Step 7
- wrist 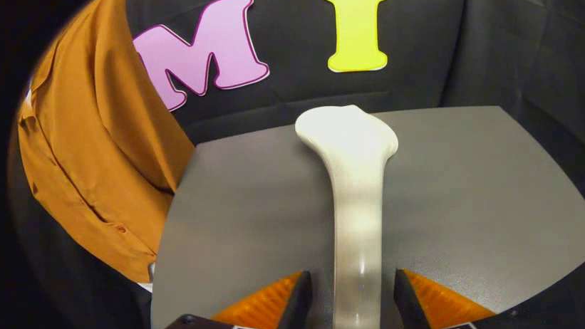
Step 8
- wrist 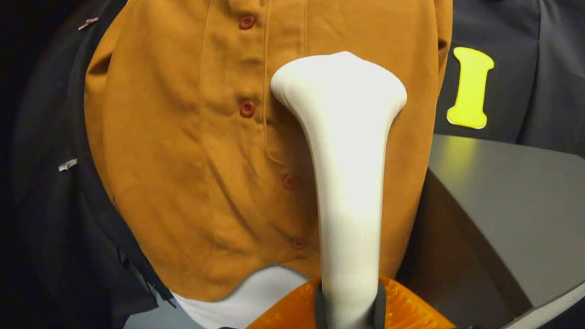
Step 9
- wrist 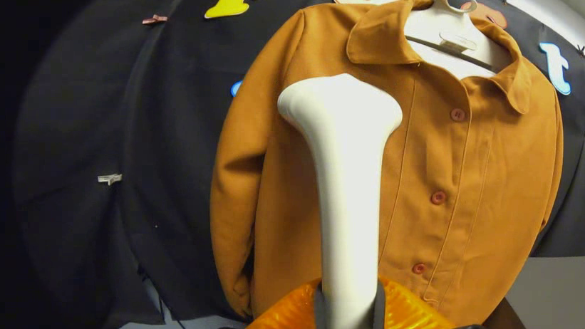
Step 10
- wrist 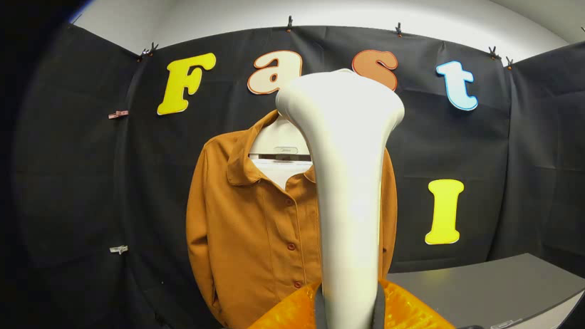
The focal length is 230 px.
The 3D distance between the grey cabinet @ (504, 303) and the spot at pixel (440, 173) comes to 63.3 cm.
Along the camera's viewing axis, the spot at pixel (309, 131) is 12.2 cm out.
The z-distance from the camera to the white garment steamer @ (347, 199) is 10.6 cm.
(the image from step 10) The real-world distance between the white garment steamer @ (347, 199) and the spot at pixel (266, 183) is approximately 32.6 cm.
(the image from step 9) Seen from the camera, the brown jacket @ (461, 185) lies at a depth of 18.4 cm.
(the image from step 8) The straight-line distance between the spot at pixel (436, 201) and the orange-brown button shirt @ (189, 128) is 23.4 cm.
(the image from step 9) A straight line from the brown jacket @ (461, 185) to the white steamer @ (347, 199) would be 15.7 cm long.
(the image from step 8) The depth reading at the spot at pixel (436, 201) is 16.2 cm.
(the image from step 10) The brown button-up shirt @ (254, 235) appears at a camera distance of 42.3 cm.
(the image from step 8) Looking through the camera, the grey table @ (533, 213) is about 9.4 cm away.
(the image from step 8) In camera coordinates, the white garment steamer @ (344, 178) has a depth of 11.1 cm.
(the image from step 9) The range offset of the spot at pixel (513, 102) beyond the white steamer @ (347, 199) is 4.5 cm.
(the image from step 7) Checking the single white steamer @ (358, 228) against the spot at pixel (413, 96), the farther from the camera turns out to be the spot at pixel (413, 96).
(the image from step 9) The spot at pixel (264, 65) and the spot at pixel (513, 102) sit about 26.9 cm from each other.
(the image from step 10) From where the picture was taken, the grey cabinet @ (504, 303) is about 22.6 cm away.
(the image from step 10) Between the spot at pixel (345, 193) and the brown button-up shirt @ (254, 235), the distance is 35.9 cm.
